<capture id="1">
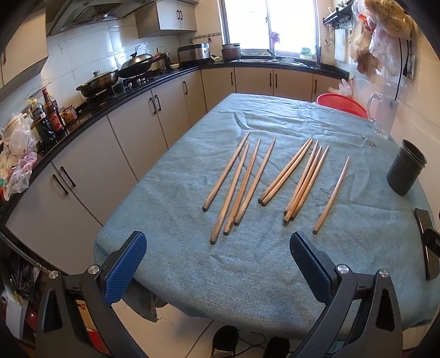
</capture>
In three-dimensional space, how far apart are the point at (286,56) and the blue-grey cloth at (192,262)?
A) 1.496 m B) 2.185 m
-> B
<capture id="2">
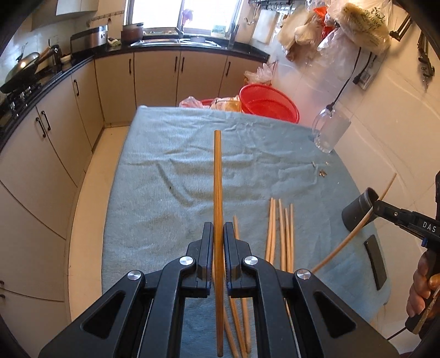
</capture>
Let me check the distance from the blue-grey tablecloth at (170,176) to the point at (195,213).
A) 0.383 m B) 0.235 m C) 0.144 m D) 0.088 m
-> D
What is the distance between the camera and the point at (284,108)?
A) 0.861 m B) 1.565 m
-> A
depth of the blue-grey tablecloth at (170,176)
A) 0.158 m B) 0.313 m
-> B
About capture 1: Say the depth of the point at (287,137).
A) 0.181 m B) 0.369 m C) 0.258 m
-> B
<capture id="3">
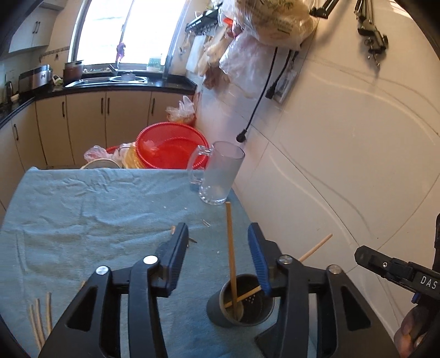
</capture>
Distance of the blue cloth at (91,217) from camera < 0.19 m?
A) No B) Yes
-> A
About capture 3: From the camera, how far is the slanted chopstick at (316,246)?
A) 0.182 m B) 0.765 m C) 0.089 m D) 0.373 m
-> A
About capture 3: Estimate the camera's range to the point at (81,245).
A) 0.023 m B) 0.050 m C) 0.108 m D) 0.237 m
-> D
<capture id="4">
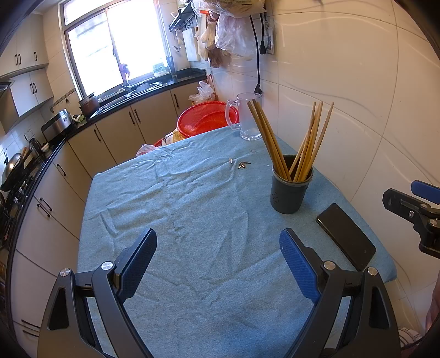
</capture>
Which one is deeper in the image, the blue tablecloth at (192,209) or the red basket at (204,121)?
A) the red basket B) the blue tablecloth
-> A
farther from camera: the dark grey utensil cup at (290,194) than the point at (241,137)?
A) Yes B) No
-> B
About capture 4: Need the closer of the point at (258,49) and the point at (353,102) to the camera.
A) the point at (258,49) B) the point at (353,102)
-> B
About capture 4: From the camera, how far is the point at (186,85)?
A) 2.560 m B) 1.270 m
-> B
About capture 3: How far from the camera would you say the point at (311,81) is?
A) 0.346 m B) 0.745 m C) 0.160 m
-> A
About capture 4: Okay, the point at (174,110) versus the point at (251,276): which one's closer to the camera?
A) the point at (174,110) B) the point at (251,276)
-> B
